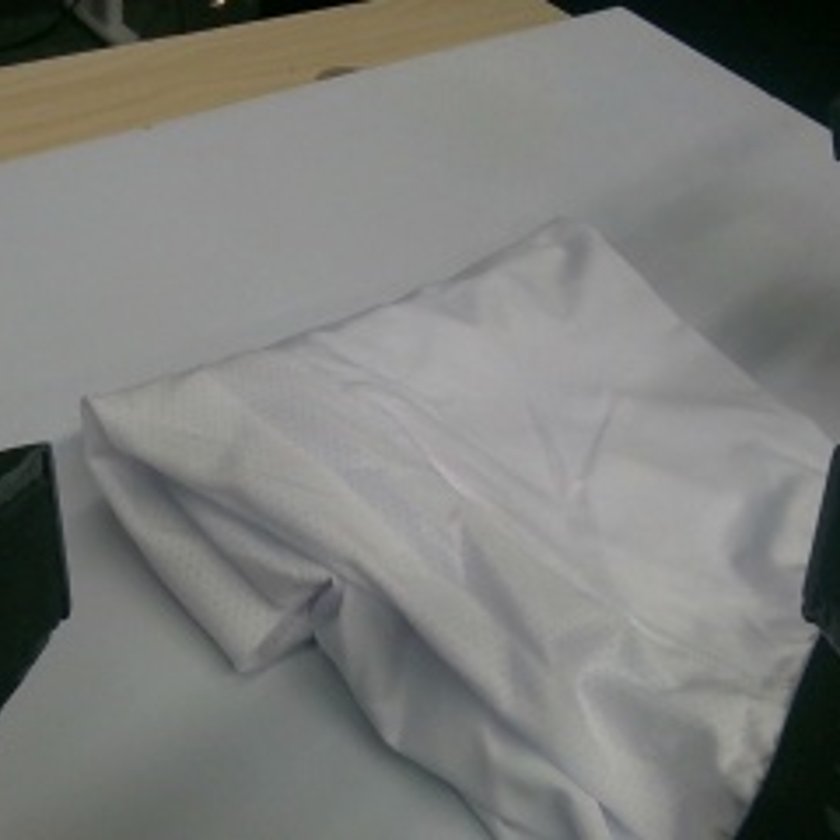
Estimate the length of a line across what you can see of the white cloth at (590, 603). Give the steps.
True size: about 15.7 cm
Edge pixels: (292, 339), (764, 757)
Size in the image = sqrt((764 - 292)^2 + (757 - 339)^2) = 630 px
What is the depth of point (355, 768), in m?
0.175
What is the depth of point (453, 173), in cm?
35.1
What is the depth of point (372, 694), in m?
0.179
